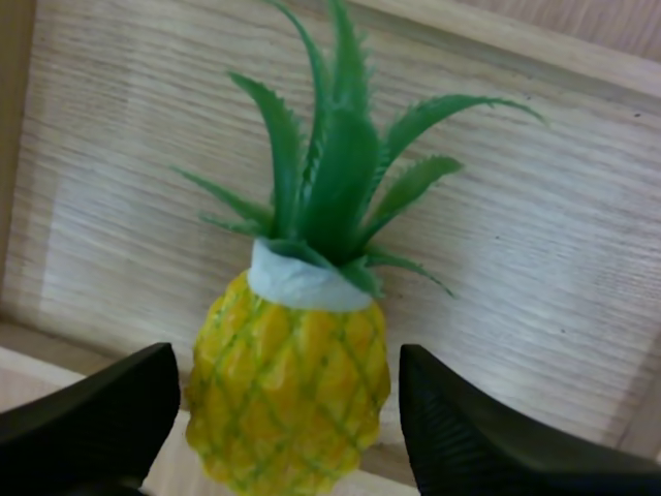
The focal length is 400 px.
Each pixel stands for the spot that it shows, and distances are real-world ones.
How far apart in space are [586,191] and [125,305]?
0.17 metres

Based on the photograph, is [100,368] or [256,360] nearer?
[256,360]

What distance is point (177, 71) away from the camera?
0.14 meters

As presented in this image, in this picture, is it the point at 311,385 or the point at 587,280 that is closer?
the point at 311,385

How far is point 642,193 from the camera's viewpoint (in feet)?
0.42

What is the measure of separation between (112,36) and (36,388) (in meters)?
0.15

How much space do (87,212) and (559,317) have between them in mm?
177

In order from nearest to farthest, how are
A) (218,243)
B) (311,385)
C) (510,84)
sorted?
(311,385) < (510,84) < (218,243)

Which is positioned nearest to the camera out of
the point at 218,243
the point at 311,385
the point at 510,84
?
the point at 311,385

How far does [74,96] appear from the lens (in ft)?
0.46

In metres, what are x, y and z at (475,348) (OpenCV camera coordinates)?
(0.052, 0.035, 0.146)

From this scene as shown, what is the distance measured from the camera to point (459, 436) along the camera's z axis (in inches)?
2.91

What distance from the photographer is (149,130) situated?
0.14 meters

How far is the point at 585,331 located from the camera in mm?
141

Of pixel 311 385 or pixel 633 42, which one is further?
pixel 633 42

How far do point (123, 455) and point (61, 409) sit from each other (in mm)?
23

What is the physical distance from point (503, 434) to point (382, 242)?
84 mm

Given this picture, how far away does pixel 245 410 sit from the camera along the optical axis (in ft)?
0.30

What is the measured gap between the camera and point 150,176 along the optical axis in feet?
0.47

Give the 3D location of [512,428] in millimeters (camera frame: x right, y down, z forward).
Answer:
(31, 30, 67)

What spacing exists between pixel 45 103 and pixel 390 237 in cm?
13.3

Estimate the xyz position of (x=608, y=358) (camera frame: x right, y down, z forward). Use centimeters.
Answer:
(9.9, 3.8, 14.2)

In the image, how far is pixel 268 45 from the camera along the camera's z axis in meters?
0.13
